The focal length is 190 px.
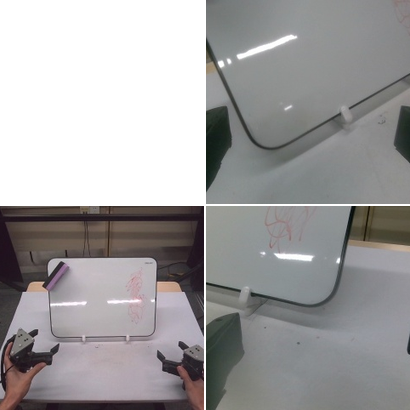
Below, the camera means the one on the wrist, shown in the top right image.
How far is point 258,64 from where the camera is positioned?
206mm

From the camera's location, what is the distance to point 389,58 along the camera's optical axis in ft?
0.978

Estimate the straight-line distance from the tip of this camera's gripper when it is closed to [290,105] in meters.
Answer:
0.108

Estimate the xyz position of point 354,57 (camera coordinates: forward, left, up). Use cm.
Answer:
(26.6, -6.5, 6.3)

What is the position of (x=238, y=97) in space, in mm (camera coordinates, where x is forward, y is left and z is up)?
(195, 75, 5)

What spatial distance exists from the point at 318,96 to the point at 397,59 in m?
0.159

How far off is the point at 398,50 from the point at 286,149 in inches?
9.37

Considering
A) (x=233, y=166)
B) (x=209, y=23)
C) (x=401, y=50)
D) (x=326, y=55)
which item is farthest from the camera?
(x=401, y=50)

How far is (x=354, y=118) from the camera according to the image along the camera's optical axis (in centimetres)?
28.0

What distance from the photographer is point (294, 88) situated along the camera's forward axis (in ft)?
0.730

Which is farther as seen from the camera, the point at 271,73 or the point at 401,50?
the point at 401,50

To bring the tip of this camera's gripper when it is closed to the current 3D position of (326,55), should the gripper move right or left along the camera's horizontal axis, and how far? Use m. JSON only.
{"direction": "right", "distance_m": 0.023}

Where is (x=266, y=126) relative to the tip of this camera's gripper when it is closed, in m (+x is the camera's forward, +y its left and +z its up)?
(0.092, 0.047, -0.020)

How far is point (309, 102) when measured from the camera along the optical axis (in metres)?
0.230

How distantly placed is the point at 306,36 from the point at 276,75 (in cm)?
6.7

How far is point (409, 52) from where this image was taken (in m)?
0.321

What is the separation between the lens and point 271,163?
225mm

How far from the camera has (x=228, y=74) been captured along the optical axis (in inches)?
7.57

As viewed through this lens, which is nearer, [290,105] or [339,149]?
[290,105]

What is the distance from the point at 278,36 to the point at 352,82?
0.117 meters

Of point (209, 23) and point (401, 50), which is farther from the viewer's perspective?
point (401, 50)

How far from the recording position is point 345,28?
0.867 feet

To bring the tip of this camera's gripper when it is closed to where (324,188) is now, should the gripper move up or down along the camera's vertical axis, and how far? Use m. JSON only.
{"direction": "down", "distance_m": 0.087}

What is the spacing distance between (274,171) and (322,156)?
0.062m

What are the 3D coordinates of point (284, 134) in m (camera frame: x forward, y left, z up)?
(0.214, 0.028, -0.038)

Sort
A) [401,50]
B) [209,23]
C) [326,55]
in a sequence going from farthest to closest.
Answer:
[401,50] → [326,55] → [209,23]

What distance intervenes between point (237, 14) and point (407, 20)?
282mm
